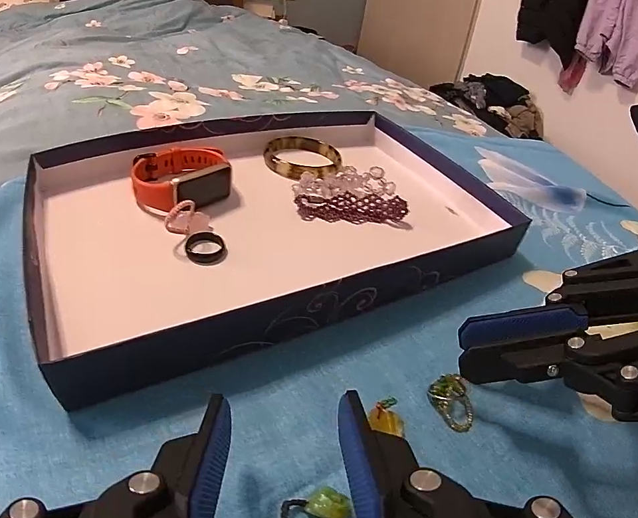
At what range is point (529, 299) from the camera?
246 millimetres

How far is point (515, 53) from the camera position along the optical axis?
1.596m

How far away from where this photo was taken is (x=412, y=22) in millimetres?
2082

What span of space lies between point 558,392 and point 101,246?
26.8cm

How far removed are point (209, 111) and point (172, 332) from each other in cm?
47.8

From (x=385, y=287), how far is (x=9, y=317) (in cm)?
18.7

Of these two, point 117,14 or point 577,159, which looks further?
point 577,159

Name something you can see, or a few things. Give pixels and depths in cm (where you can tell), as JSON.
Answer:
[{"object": "dark blue tray", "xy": [279, 331], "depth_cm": 17.4}, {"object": "green-and-gold ring", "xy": [452, 401]}, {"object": "black ring", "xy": [206, 250]}, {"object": "orange watch", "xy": [179, 182], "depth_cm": 22.4}, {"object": "yellow ring", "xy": [389, 421]}, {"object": "purple bead bracelet", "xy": [352, 205]}]

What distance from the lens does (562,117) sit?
4.884 feet

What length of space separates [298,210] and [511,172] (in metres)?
0.280

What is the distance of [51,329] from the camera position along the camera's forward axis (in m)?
0.152

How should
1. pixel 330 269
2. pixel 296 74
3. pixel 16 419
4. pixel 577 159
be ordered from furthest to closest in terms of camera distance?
pixel 577 159, pixel 296 74, pixel 330 269, pixel 16 419

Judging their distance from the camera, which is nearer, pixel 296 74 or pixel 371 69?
pixel 296 74

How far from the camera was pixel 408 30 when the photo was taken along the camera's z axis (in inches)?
83.69

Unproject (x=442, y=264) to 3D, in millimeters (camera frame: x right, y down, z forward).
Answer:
(68, 2, 220)

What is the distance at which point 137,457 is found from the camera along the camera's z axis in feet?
0.413

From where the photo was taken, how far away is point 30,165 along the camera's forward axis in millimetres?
213

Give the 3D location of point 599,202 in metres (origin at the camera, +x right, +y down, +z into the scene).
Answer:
(0.356, -0.080, 0.427)
